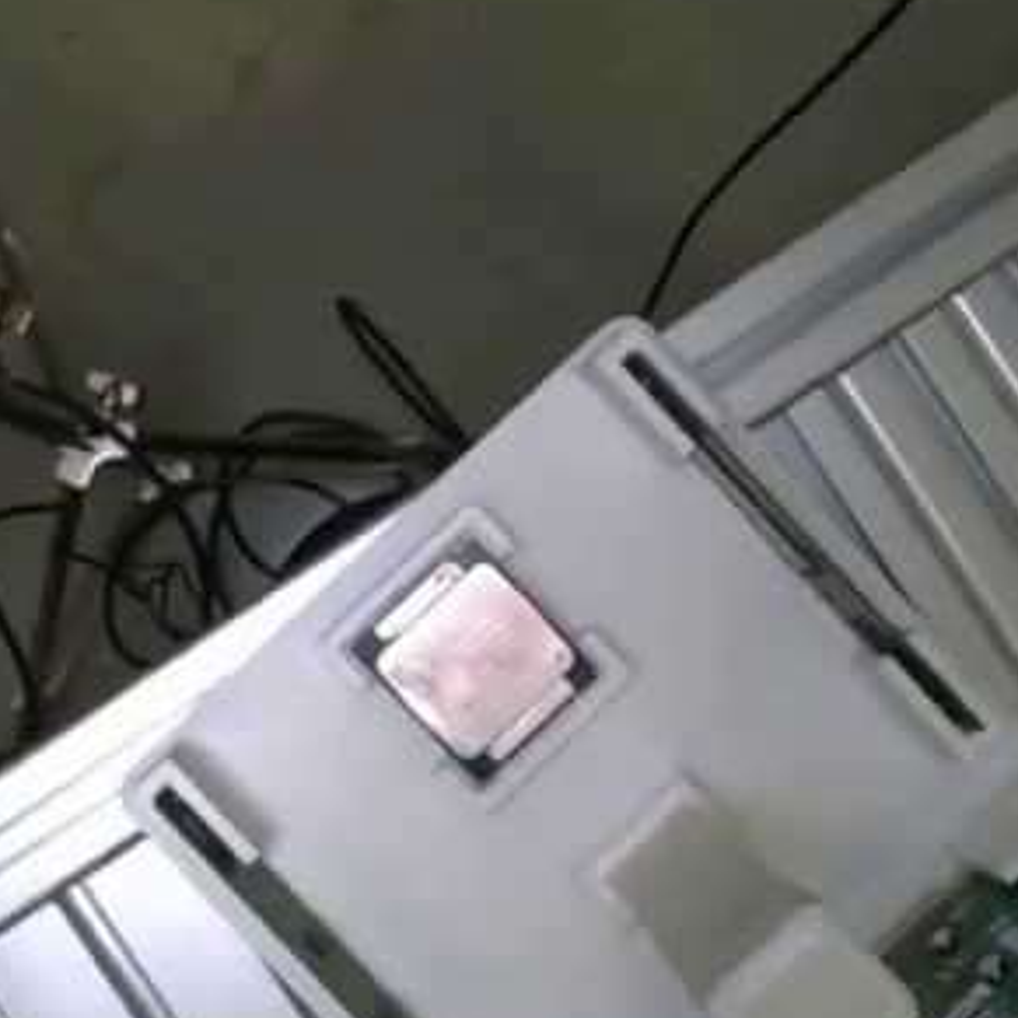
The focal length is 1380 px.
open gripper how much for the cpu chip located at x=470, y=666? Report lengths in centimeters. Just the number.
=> 5.3
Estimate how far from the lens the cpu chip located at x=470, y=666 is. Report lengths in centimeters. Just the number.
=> 36.7
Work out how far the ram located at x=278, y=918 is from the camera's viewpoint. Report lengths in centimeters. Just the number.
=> 36.4
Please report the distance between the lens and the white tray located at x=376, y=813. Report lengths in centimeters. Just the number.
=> 37.9
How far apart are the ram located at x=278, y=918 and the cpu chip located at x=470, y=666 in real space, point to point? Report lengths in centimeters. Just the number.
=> 8.4
